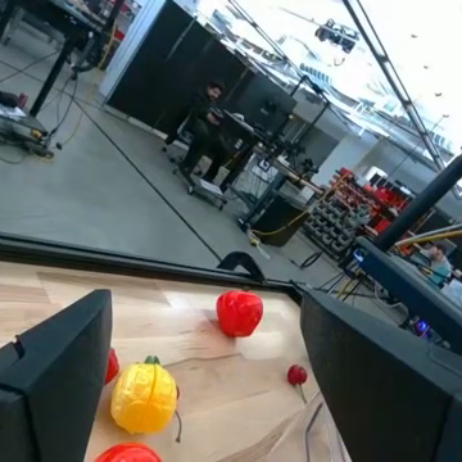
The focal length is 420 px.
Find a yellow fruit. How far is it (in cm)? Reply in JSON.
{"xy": [145, 392], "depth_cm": 28.2}
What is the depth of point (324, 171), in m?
4.50
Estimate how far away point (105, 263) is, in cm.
46.3
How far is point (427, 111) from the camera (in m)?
4.01
